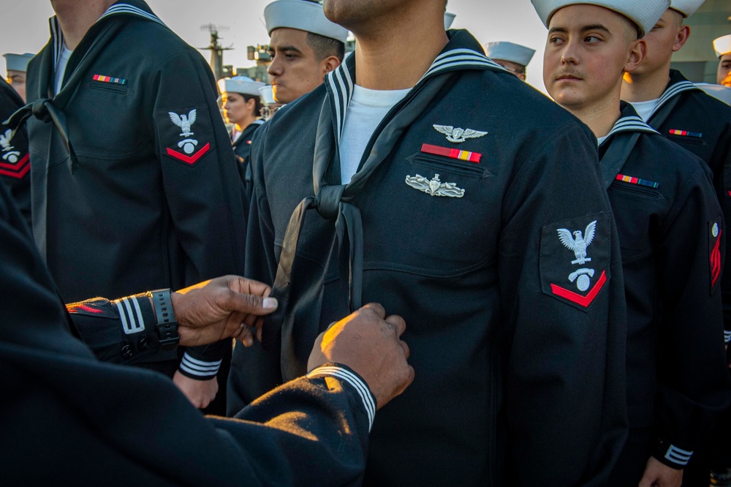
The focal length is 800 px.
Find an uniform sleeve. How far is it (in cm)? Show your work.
Location: (563, 315)
Edge pixels: (560, 128), (566, 485)
Size in the image = sqrt((566 - 560)**2 + (485 - 128)**2) = 357 px
Physical size ~ 42.1 cm
Depth = focal length * physical size / size in the image = 800 * 42.1 / 357 = 94.3 cm
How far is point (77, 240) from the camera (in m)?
1.384
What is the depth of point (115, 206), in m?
1.369
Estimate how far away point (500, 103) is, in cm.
95.9
